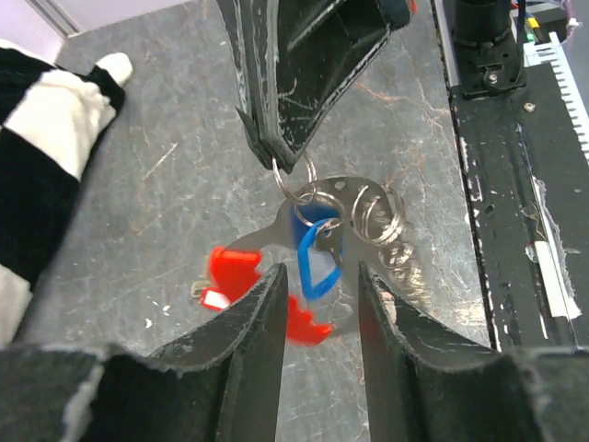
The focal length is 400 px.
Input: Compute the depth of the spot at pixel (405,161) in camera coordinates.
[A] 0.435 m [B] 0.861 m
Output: A
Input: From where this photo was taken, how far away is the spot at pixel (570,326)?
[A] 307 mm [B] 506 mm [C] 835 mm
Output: A
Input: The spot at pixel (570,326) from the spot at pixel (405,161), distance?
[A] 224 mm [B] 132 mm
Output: A
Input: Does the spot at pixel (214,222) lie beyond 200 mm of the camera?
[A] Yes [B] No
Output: A
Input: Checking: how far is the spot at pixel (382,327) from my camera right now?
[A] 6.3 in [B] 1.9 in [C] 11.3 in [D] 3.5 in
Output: D
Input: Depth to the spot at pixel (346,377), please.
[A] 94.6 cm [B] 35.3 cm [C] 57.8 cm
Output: B
